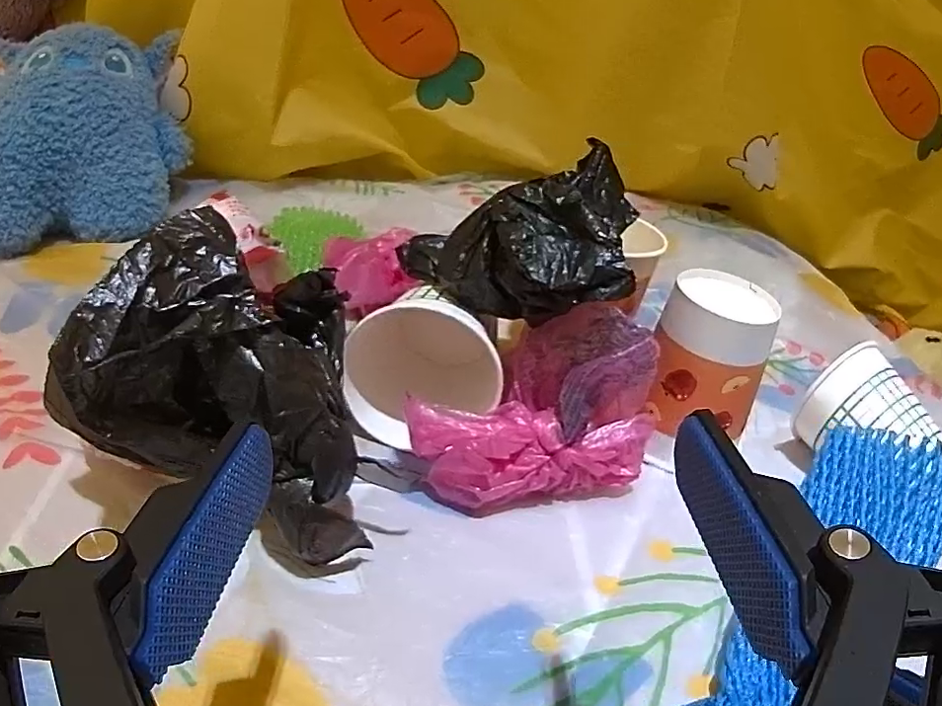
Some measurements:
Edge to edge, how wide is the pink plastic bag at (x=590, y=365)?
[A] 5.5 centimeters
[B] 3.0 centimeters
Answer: [A]
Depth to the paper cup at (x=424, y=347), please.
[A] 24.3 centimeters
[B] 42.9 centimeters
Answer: [A]
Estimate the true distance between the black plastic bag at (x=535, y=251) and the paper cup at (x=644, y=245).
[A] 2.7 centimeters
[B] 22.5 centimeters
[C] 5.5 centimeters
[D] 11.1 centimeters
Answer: [D]
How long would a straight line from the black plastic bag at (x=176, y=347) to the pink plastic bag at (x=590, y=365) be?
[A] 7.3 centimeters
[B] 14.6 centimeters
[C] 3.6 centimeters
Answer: [B]
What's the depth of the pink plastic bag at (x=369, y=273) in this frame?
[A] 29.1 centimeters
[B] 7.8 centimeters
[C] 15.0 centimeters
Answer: [A]
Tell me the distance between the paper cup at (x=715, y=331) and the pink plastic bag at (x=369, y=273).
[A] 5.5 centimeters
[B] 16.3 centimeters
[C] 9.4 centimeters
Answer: [B]
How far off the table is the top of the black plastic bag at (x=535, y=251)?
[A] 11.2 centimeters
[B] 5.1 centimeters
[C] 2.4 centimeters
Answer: [A]
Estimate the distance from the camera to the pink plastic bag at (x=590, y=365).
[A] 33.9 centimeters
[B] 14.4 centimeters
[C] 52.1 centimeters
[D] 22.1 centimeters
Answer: [D]
